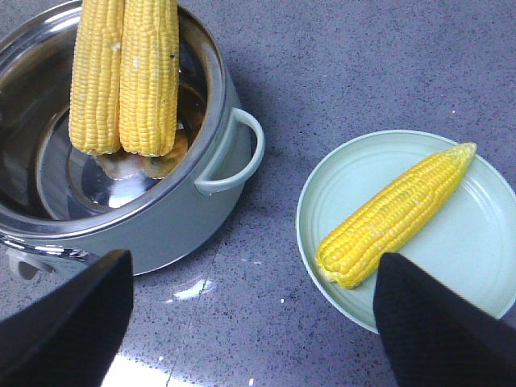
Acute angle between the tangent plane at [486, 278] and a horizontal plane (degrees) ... 28
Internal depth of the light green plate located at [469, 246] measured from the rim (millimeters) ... 19
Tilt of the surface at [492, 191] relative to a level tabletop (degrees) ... 27
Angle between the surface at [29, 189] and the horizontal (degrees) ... 81
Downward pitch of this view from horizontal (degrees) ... 65
